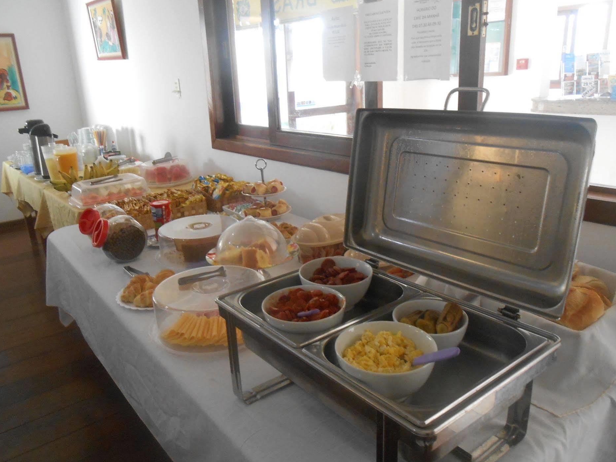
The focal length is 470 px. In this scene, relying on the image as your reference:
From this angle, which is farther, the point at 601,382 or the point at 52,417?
the point at 52,417

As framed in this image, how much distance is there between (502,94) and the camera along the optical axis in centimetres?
247

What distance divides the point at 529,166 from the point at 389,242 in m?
0.28

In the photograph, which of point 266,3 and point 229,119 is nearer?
point 266,3

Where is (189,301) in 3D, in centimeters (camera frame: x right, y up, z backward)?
(-24, -14, -95)

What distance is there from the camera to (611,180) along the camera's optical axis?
1561 millimetres

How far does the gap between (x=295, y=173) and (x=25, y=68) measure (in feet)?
9.74

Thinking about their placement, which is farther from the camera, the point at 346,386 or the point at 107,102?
the point at 107,102

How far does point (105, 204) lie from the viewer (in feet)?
5.11

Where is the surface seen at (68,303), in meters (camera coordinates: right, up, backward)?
(-0.78, -0.23, -1.52)

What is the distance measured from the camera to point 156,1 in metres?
2.33

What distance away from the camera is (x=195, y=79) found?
2.21 meters

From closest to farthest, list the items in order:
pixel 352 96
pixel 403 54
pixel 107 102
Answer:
pixel 403 54 < pixel 352 96 < pixel 107 102

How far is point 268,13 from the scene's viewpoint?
5.70ft

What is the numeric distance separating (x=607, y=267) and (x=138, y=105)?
8.50 feet

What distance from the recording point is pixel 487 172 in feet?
2.38

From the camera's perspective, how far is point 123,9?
105 inches

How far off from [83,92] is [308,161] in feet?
9.39

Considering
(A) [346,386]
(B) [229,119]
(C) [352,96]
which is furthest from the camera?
(B) [229,119]

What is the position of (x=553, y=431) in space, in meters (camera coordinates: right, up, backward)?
(0.33, -0.27, -0.64)

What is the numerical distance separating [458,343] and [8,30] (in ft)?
13.3

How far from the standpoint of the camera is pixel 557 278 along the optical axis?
651 millimetres

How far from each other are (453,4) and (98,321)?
4.02ft
